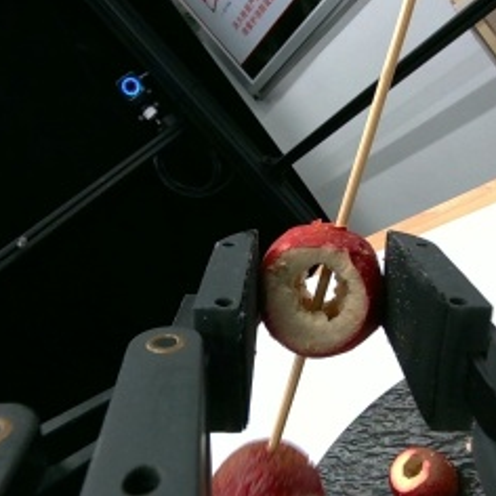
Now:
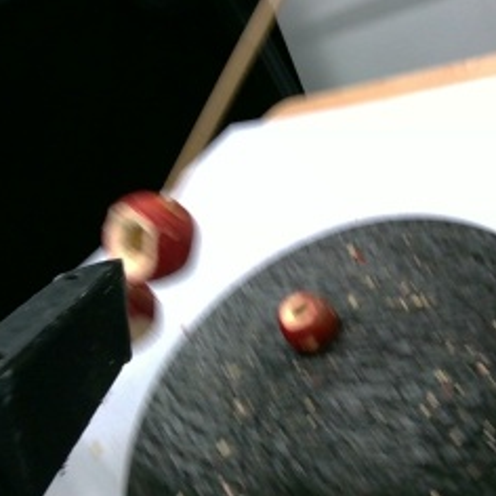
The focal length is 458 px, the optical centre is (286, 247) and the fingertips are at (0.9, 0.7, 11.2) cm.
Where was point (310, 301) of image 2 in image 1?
[424, 460]
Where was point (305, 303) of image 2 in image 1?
[419, 463]
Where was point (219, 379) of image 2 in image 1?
out of view
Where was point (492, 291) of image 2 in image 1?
out of view
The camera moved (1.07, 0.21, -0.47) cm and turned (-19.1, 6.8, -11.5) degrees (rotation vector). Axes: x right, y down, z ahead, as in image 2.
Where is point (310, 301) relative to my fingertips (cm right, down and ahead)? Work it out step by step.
Match in image 1: (424, 460)
Lens distortion: small
Without the rotation = (424, 460) rotated by (19.1, -6.8, 11.5) degrees = (331, 307)
Shift in x = 331 − 310 = 21 px
Pixels from centre = 331 − 286 = 45 px
Depth = (focal length × move right − pixels from centre × move ahead) ÷ shift = (458 × 1.07 − 45 × (-0.47)) ÷ 21 = (490.06 − (-21.15)) ÷ 21 = 511.21 ÷ 21 = 24.3 cm
Right of the camera = (x − centre x) × depth ÷ focal length = (310 − 286) × 24.3 ÷ 458 = 1.3 cm
Down from the camera = (y − centre y) × depth ÷ focal length = (301 − 247) × 24.3 ÷ 458 = 2.9 cm
Offset = (right, down, depth) − fingertips = (1.3, 2.9, 24.3) − (0.9, 0.7, 11.2) = (0.4, 2.2, 13.1) cm
Is that point where the fingertips would close? no
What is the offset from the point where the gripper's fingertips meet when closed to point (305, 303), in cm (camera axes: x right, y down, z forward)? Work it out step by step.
Match in image 1: (419, 463)
Lens distortion: small
Without the rotation = (419, 463) rotated by (19.1, -6.8, 11.5) degrees = (326, 308)
Shift in x = 326 − 305 = 21 px
Pixels from centre = 326 − 286 = 40 px
Depth = (focal length × move right − pixels from centre × move ahead) ÷ shift = (458 × 1.07 − 40 × (-0.47)) ÷ 21 = (490.06 − (-18.8)) ÷ 21 = 508.86 ÷ 21 = 24.2 cm
Right of the camera = (x − centre x) × depth ÷ focal length = (305 − 286) × 24.2 ÷ 458 = 1.0 cm
Down from the camera = (y − centre y) × depth ÷ focal length = (303 − 247) × 24.2 ÷ 458 = 3.0 cm
Offset = (right, down, depth) − fingertips = (1.0, 3.0, 24.2) − (0.9, 0.7, 11.2) = (0.1, 2.3, 13.0) cm
Is that point where the fingertips would close? no
